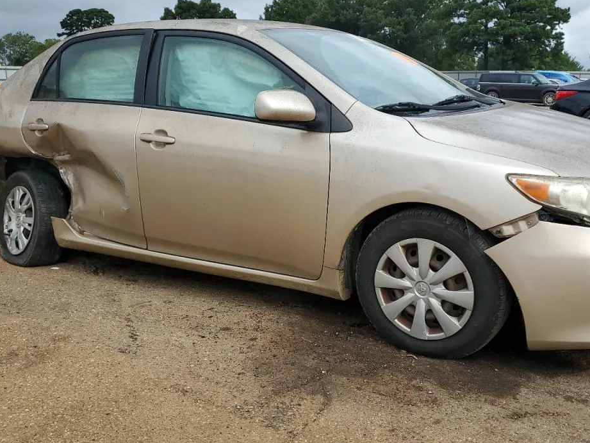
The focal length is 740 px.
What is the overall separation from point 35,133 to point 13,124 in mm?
240

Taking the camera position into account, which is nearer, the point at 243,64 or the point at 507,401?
the point at 507,401

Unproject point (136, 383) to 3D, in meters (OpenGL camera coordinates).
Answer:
(-0.67, -0.68, -3.18)

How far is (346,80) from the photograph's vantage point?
379cm

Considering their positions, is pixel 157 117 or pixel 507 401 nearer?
pixel 507 401

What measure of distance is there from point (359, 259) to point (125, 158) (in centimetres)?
155

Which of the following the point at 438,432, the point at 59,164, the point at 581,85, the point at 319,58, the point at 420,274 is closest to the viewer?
the point at 438,432

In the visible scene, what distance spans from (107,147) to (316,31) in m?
1.40

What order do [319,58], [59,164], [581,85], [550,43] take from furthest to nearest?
[550,43] → [581,85] → [59,164] → [319,58]

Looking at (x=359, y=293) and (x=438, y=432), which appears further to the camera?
(x=359, y=293)

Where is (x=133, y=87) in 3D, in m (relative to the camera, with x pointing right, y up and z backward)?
(-0.94, 0.78, -4.32)

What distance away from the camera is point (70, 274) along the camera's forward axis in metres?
4.83

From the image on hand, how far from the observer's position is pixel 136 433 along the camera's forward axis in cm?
274

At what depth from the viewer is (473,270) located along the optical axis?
317 centimetres

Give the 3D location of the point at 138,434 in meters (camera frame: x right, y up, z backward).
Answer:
(-0.57, -0.77, -2.74)

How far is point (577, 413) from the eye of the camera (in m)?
2.88

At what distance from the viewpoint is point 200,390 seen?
311 cm

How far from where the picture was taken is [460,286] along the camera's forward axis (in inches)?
128

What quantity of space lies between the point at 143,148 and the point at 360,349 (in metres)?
1.65

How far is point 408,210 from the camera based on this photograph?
3.38 meters

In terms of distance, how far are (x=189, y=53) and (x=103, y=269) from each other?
5.34 feet

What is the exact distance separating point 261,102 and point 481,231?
3.92ft

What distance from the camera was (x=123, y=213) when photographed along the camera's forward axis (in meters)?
4.34
